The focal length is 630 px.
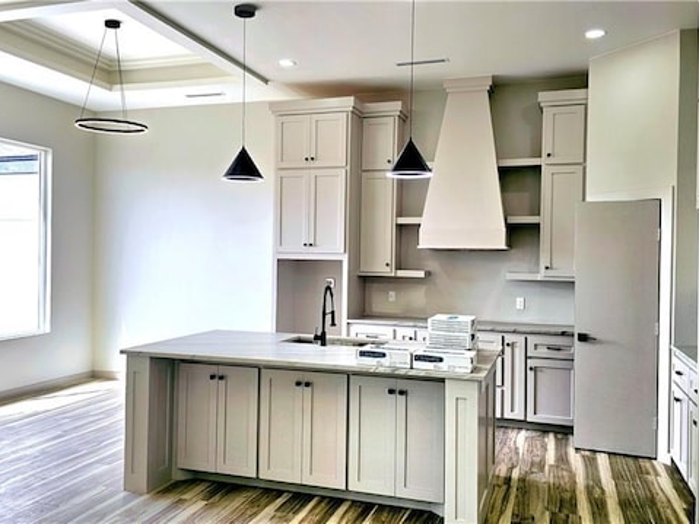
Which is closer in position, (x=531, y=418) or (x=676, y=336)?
(x=676, y=336)

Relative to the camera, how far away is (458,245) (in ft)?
19.5

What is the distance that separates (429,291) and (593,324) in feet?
6.10

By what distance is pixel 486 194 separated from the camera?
231 inches

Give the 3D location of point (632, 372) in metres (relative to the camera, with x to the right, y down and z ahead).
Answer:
(2.16, 0.85, 4.86)

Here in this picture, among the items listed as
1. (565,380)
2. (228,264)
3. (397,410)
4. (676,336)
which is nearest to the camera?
(397,410)

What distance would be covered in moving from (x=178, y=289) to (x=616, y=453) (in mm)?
4850

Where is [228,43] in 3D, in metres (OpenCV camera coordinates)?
(-0.98, -1.77, 5.09)

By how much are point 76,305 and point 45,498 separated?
383cm

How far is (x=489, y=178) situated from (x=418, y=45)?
1448 millimetres

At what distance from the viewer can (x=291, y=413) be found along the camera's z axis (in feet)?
12.9

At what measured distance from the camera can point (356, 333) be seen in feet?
20.0

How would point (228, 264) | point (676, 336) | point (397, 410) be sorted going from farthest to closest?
1. point (228, 264)
2. point (676, 336)
3. point (397, 410)

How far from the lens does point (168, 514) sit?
3616 millimetres

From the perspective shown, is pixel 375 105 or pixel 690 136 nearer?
pixel 690 136

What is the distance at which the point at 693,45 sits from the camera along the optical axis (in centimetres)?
462

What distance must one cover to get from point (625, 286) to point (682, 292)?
1.28ft

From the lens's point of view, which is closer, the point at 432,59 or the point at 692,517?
the point at 692,517

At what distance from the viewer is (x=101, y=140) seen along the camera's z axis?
754 cm

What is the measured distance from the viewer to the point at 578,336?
5.02 meters

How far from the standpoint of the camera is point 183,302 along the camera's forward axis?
7298 millimetres

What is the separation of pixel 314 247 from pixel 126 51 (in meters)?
2.66

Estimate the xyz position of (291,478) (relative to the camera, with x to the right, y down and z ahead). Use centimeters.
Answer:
(-37, 135, 393)
